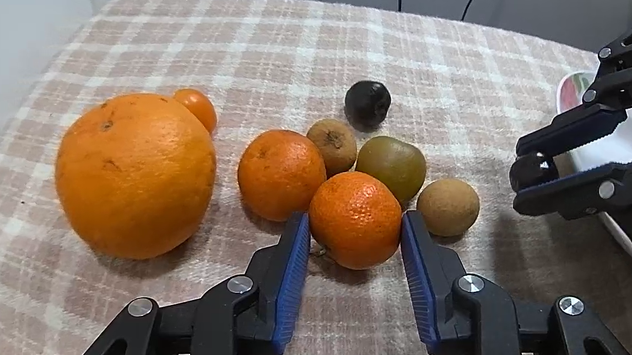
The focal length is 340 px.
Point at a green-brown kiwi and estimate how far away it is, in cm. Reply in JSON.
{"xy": [390, 167], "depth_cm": 15.0}
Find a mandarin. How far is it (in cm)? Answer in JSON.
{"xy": [356, 219], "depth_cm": 11.6}
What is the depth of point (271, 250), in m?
0.097
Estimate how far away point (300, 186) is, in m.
0.132
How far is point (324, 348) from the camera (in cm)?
11.1
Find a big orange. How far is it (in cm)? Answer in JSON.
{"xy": [134, 174], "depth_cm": 9.6}
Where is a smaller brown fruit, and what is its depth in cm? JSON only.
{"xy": [333, 143], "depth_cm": 15.8}
